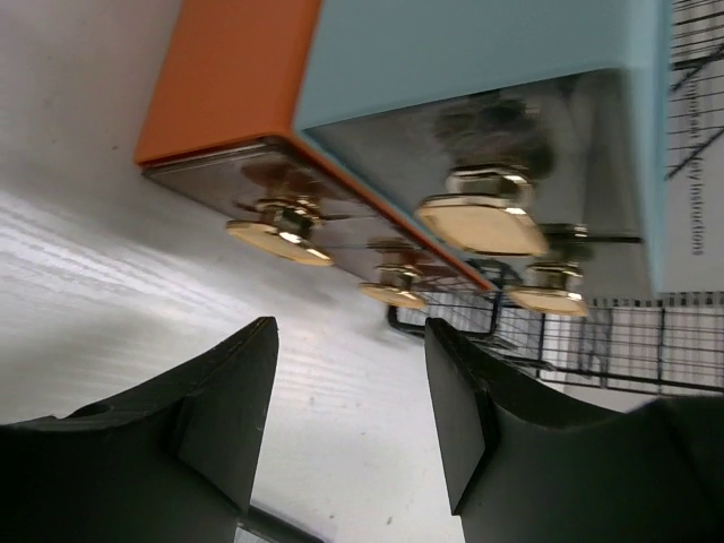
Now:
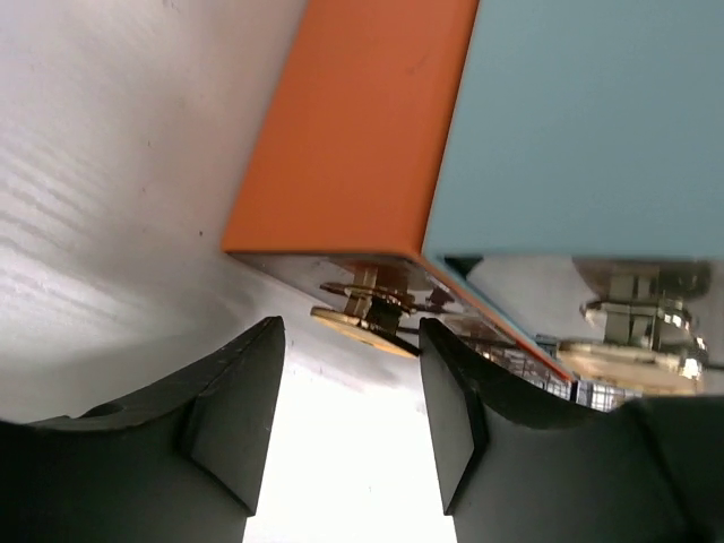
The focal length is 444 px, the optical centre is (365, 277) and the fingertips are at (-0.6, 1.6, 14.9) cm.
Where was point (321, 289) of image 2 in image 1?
[236, 207]
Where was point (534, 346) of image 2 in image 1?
[439, 244]
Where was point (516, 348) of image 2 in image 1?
[427, 254]
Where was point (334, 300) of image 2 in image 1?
[247, 215]
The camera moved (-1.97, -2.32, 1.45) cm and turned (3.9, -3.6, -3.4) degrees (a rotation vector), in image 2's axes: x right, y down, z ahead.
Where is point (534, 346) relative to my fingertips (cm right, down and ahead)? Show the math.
Match in image 1: (439, 244)
Lens distortion: small
Corrected for the turn = (439, 244) rotated by (-3.9, 3.6, 3.4) degrees = (469, 279)
Shift in y = 279 − 346 = -67 px
Pixels from centre = 279 − 277 = 2 px
Depth = (focal length × move down − pixels from centre × move ahead) / shift = (444 × (-2.32) − 2 × 1.45) / (-67) = (-1030.08 − 2.9) / (-67) = -1032.98 / (-67) = 15.4 cm
Right of the camera = (x − centre x) × depth / focal length = (534 − 365) × 15.4 / 444 = 5.9 cm
Down from the camera = (y − centre y) × depth / focal length = (346 − 277) × 15.4 / 444 = 2.4 cm
Offset = (right, down, depth) − fingertips = (5.9, 2.4, 15.4) − (-0.6, 1.6, 14.9) = (6.5, 0.8, 0.5) cm
Is that point where the fingertips would close? no
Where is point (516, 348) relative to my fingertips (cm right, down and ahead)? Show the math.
Match in image 1: (427, 254)
Lens distortion: small
Corrected for the turn = (427, 254) rotated by (-3.9, 3.6, 3.4) degrees = (456, 289)
Shift in x = 456 − 516 = -60 px
Pixels from centre = 456 − 365 = 91 px
Depth = (focal length × move right − pixels from centre × move ahead) / shift = (444 × (-1.97) − 91 × 1.45) / (-60) = (-874.68 − 131.95) / (-60) = -1006.63 / (-60) = 16.8 cm
Right of the camera = (x − centre x) × depth / focal length = (516 − 365) × 16.8 / 444 = 5.7 cm
Down from the camera = (y − centre y) × depth / focal length = (348 − 277) × 16.8 / 444 = 2.7 cm
Offset = (right, down, depth) − fingertips = (5.7, 2.7, 16.8) − (-0.6, 1.6, 14.9) = (6.3, 1.1, 1.9) cm
Is that point where the fingertips would close? no
